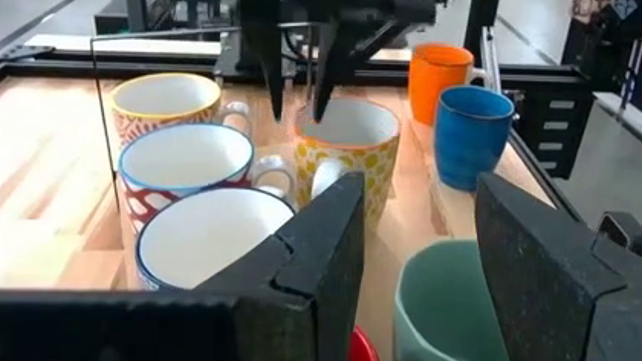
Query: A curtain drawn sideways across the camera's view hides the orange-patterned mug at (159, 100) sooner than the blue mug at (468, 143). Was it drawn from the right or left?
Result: left
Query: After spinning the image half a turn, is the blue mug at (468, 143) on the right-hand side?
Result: no
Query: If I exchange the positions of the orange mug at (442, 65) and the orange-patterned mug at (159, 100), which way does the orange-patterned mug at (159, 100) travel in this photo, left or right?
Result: right
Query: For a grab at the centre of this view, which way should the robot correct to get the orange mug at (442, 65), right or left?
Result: right
